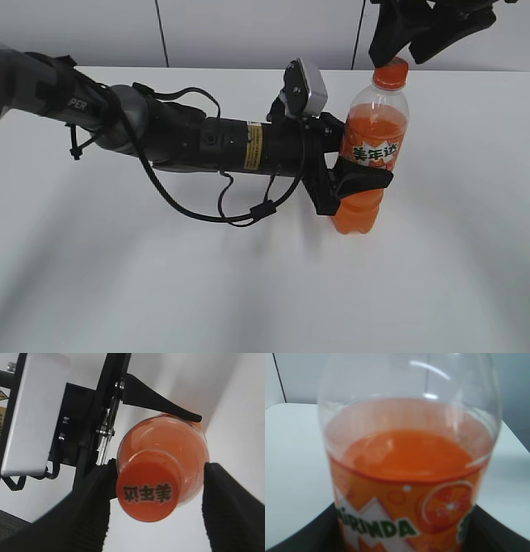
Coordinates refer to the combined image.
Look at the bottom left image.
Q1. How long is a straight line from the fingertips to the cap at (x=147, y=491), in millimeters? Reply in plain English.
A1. 6 mm, roughly.

